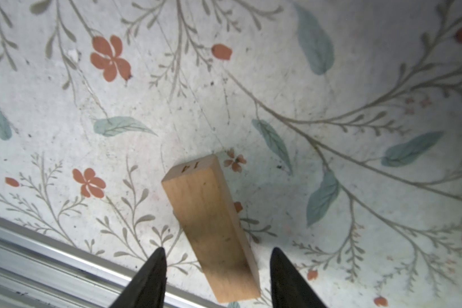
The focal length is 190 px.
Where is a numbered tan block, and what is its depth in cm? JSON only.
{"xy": [195, 186], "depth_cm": 8.3}
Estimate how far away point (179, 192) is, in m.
0.085
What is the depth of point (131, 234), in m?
0.115
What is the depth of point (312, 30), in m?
0.072
